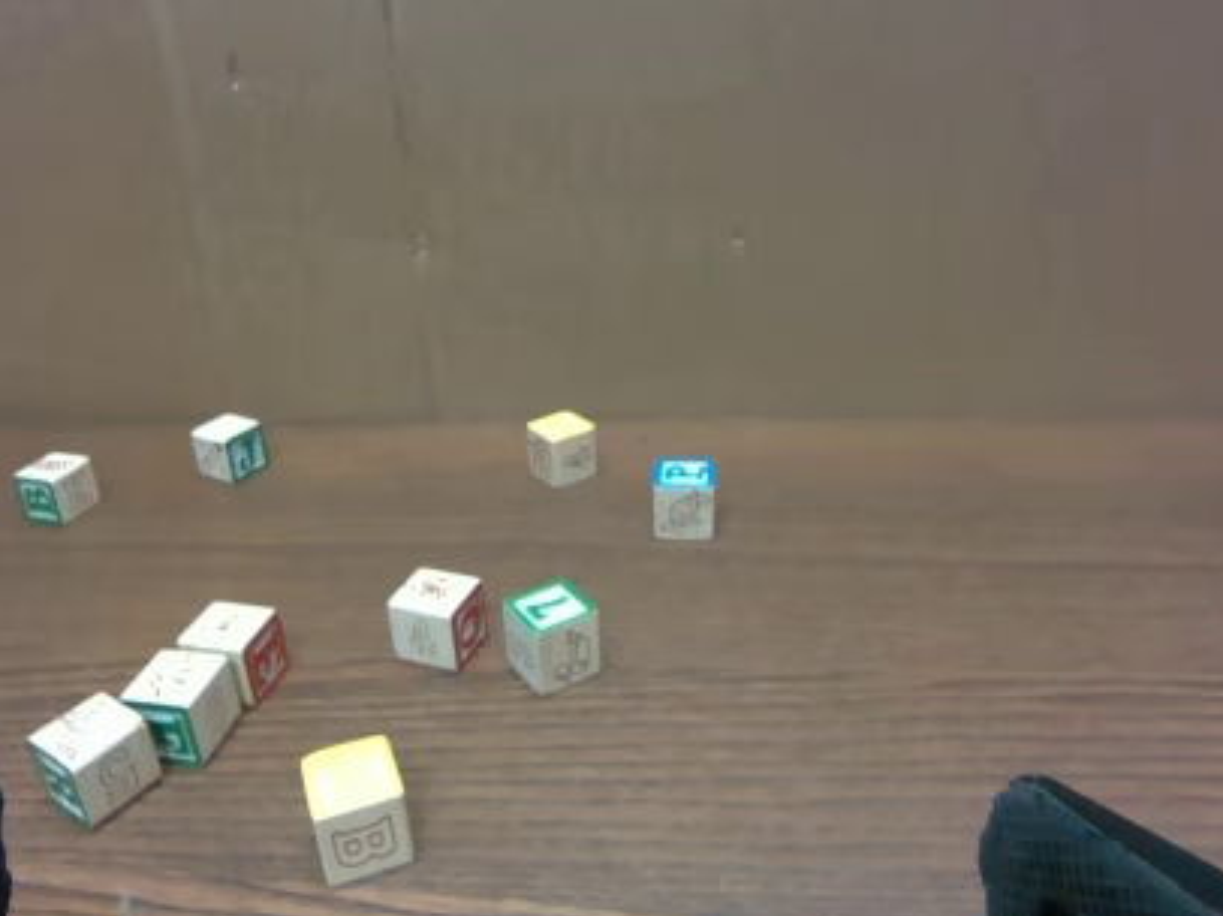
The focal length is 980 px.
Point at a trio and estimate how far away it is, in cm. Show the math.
Pixel: (182, 706)
Edge pixels: (51, 798), (282, 629)
Size in the image = √((282 − 51)² + (798 − 629)²) = 286 px
Real size ≈ 10.4 cm
Distance from the camera = focal length × real size ÷ size in the image = 980 × 10.4 ÷ 286 = 35.6 cm
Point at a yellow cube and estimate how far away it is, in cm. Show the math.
Pixel: (353, 809)
Edge pixels: (343, 745), (373, 874)
Size in the image = √((373 − 343)² + (874 − 745)²) = 132 px
Real size ≈ 4.2 cm
Distance from the camera = focal length × real size ÷ size in the image = 980 × 4.2 ÷ 132 = 31.2 cm
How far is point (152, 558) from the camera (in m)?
0.515
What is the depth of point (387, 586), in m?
0.473
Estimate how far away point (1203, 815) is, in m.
0.313
